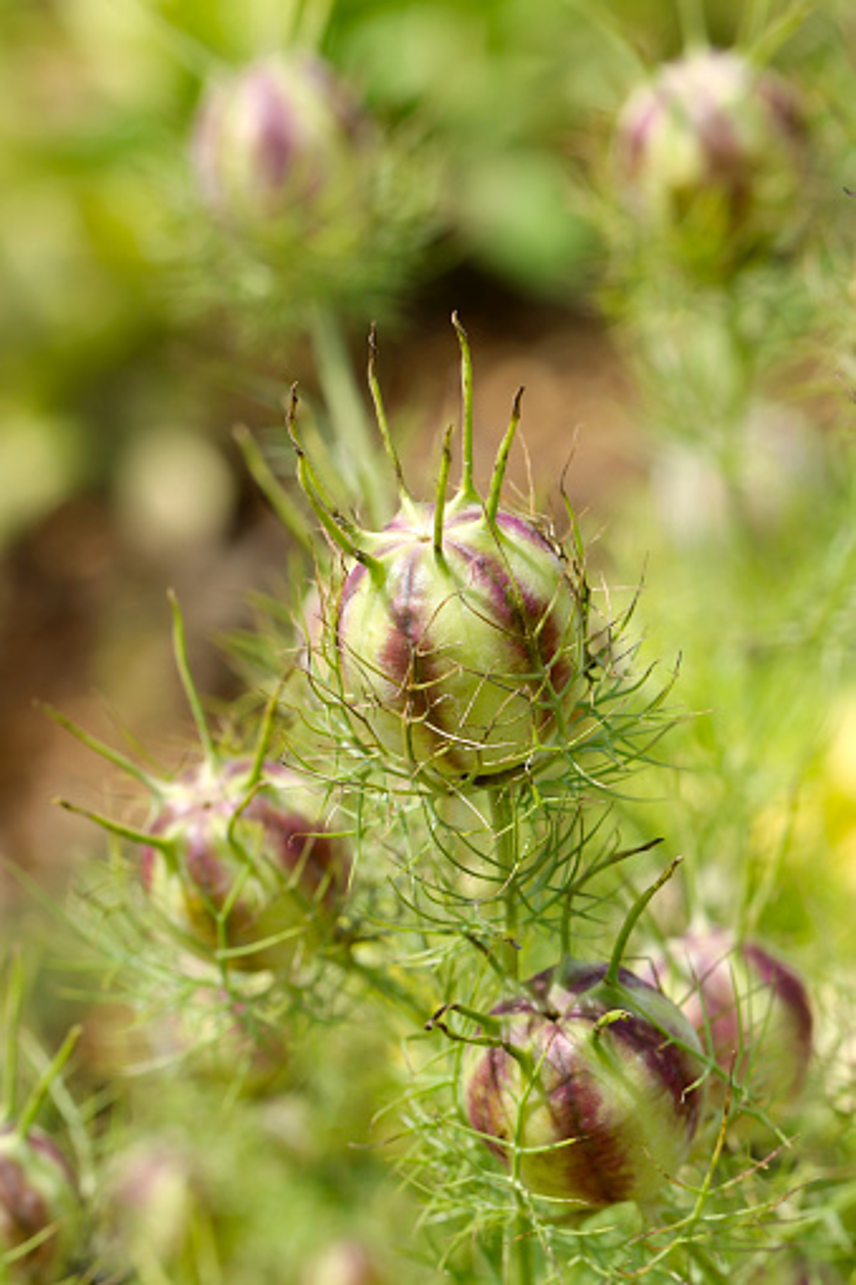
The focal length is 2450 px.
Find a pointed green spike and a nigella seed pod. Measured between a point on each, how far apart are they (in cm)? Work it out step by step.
Pointed green spike: at (465, 412), depth ≈ 22.9 cm
Nigella seed pod: at (455, 622), depth ≈ 24.1 cm
Gap in the image plane ≈ 2.0 cm
Depth gap = 24.1 - 22.9 = 1.2 cm
Straight-line distance = √(gap in the image plane² + depth gap²) = √(2.0² + 1.2²) = 2.3 cm
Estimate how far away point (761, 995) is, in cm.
28.5
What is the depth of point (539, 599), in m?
0.244
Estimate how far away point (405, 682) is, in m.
0.244
